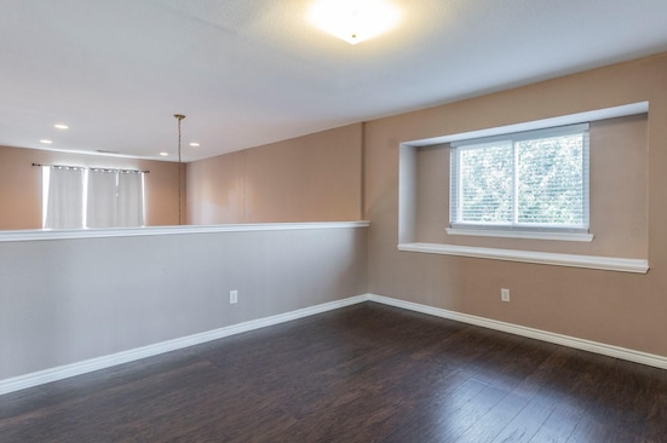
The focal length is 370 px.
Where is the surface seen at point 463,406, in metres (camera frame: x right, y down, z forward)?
(0.80, 1.14, 2.24)

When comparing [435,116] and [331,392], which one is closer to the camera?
[331,392]

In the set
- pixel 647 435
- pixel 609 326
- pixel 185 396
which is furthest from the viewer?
pixel 609 326

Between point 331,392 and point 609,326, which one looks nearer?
point 331,392

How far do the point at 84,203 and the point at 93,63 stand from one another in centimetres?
594

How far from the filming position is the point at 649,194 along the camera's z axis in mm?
2720

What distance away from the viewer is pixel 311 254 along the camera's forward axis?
4352mm

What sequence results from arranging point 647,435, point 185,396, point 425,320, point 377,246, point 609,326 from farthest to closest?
point 377,246
point 425,320
point 609,326
point 185,396
point 647,435

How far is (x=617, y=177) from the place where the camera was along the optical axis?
3.15m

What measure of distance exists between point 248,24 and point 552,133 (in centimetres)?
294

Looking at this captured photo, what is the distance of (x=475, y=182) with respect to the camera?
13.8 ft

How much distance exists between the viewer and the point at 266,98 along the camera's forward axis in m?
4.00

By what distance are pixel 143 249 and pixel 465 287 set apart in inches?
123

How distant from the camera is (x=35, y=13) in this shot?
2.33m

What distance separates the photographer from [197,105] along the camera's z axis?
4372 millimetres

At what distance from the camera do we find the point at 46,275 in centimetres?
272

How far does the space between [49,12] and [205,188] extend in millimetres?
6504

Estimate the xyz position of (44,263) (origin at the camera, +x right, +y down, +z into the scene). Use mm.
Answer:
(-2031, 296, 2715)

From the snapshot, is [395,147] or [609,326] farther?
[395,147]

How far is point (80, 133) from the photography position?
597cm

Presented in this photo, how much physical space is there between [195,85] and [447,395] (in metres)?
3.45

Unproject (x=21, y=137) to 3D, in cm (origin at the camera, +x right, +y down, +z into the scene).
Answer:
(-502, -135, 624)

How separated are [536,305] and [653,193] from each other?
132 centimetres
